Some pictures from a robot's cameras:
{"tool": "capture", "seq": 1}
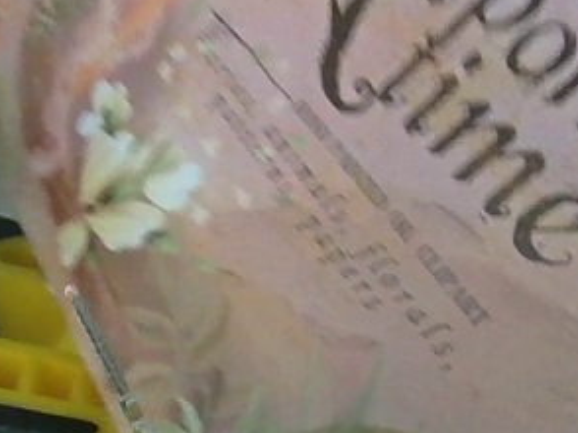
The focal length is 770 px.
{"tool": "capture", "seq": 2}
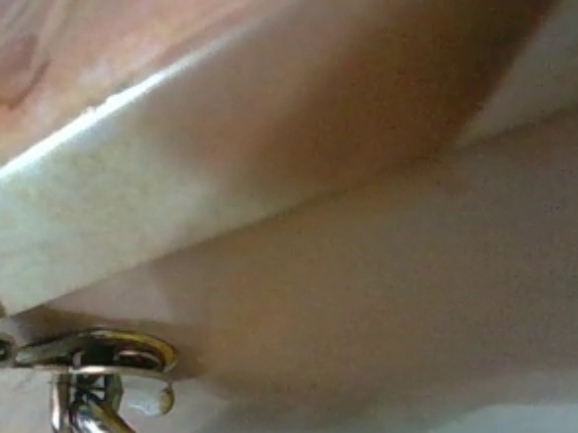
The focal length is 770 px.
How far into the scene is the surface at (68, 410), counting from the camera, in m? About 0.077 m.
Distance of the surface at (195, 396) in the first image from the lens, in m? About 0.121 m.
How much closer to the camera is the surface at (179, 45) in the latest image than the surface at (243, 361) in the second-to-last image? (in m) 0.079 m.
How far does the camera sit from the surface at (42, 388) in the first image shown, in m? About 0.152 m.
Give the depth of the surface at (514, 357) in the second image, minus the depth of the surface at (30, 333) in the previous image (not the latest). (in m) -0.103 m.
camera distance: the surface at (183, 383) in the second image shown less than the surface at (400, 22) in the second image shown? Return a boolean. False
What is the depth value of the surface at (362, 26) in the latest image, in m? About 0.039 m.
